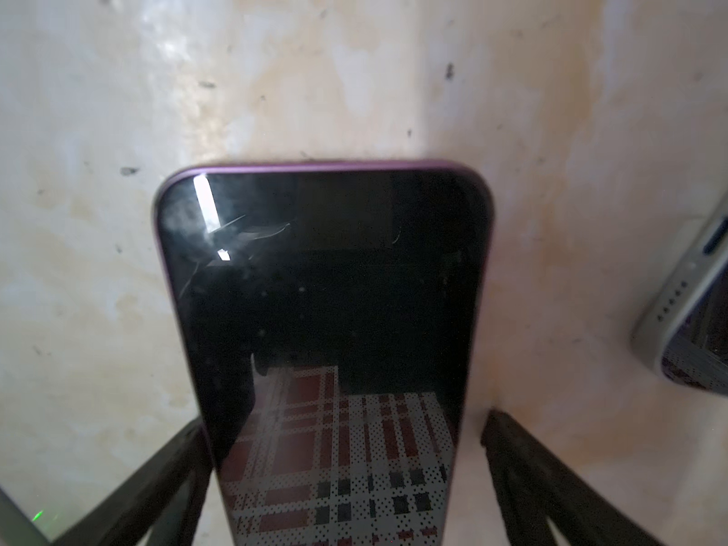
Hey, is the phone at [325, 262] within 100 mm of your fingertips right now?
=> yes
